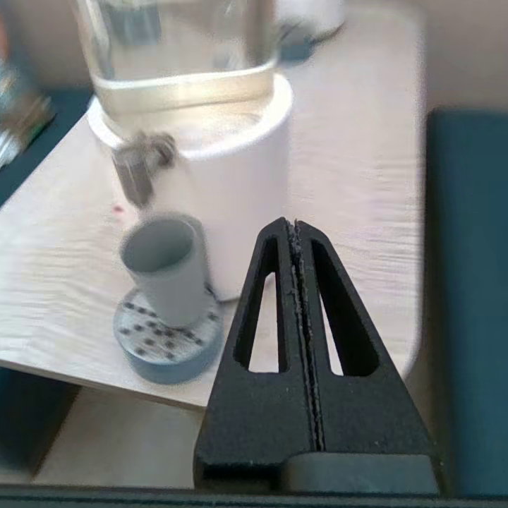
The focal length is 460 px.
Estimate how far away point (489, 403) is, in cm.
74.9
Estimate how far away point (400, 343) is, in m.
0.516
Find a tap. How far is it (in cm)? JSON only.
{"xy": [140, 166], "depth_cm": 38.4}
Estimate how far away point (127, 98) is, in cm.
38.9
